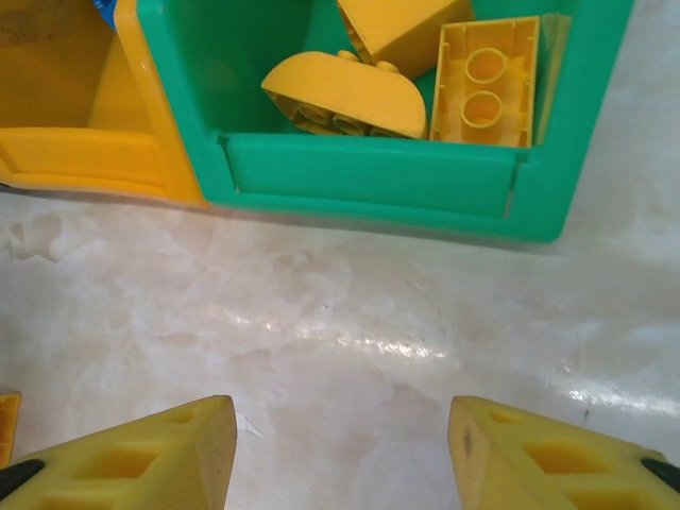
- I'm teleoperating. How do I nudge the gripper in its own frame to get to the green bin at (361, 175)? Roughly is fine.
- 0.01 m to the right / 0.04 m up / 0.06 m forward.
